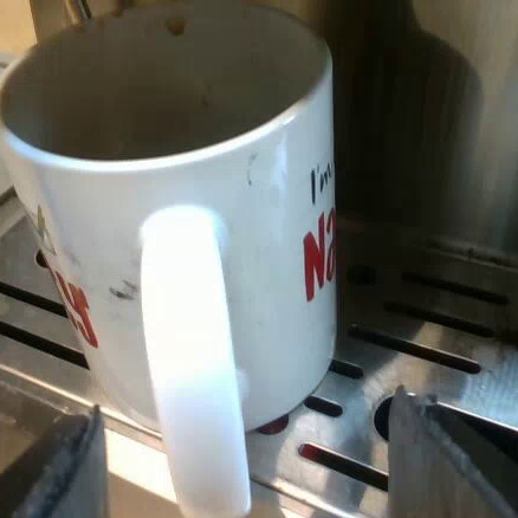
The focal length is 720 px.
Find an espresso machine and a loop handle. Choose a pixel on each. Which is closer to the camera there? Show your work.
Espresso machine: pixel (516, 118), depth ≈ 22.1 cm
Loop handle: pixel (196, 367), depth ≈ 13.9 cm
Depths: 13.9 < 22.1
Answer: loop handle
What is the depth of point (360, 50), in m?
0.232
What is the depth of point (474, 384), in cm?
21.5
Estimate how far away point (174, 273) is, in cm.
14.5
